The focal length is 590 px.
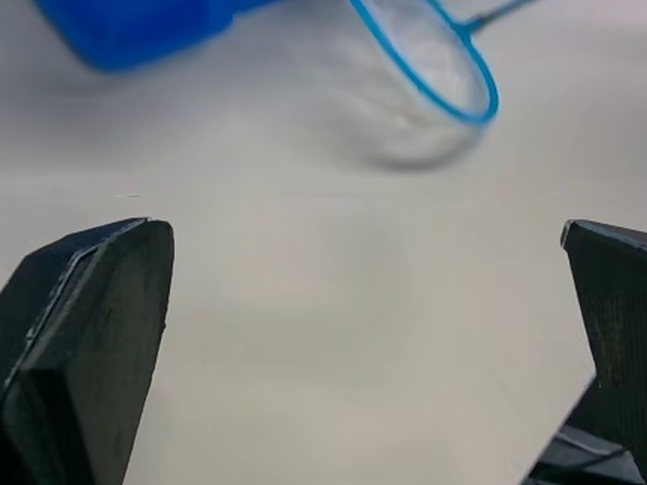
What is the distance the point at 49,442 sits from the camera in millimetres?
60

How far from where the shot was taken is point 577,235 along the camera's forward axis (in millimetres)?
93

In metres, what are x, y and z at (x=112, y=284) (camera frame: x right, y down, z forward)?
(-0.025, 0.005, 0.070)

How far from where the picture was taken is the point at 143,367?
8.4 centimetres

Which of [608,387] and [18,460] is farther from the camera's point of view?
[608,387]

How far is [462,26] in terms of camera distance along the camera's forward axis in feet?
0.823

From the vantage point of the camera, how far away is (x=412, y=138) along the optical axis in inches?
8.38

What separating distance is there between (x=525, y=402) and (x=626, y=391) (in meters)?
0.097

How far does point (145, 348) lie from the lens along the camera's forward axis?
0.084 metres

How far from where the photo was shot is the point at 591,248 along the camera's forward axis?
0.291 feet

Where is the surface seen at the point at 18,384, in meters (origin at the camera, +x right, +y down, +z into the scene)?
(-0.029, 0.013, 0.054)

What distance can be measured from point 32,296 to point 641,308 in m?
0.074

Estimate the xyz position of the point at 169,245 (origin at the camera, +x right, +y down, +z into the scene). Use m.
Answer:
(-0.025, 0.001, 0.097)

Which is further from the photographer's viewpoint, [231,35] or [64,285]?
[231,35]

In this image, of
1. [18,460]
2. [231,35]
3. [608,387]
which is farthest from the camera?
[231,35]

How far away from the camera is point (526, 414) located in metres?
0.167

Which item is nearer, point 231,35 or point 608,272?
point 608,272

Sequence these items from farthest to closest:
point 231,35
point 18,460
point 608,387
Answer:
point 231,35, point 608,387, point 18,460

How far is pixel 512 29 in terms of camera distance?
10.52 inches

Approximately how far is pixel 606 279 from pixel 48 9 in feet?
0.606

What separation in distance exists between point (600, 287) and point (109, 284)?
69 millimetres
